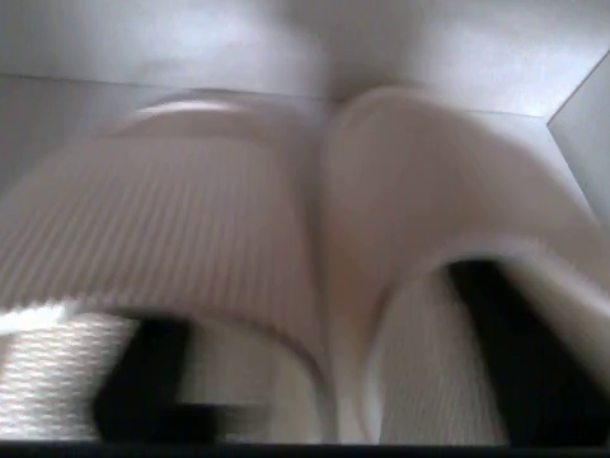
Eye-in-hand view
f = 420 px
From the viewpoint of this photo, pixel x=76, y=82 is 21.7 centimetres away.
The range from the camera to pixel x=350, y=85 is 22.1 centimetres.
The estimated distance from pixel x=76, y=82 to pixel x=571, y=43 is 25.3 centimetres.
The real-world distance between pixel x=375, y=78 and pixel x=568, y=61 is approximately 10.1 centimetres.
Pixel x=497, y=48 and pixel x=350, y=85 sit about 7.5 centimetres from each other.
